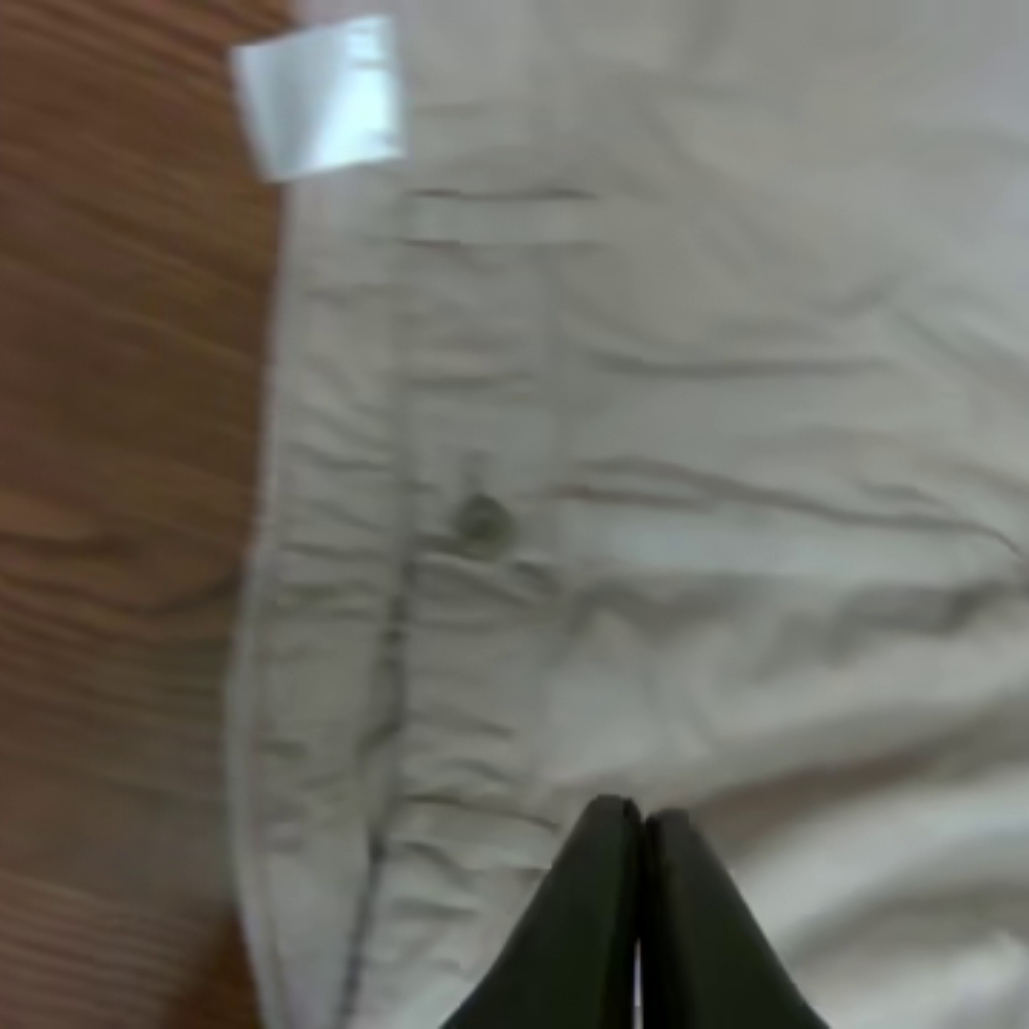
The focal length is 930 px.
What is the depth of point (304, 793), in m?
0.298
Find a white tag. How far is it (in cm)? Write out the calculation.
Location: (321, 95)
Opposite edges: (242, 116), (399, 83)
Apparent span = √((399 − 242)² + (116 − 83)²) = 160 px
Physical span ≈ 4.4 cm
Depth = focal length × physical span ÷ apparent span = 930 × 4.4 ÷ 160 = 25.6 cm
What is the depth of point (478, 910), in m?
0.312
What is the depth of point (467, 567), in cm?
28.6
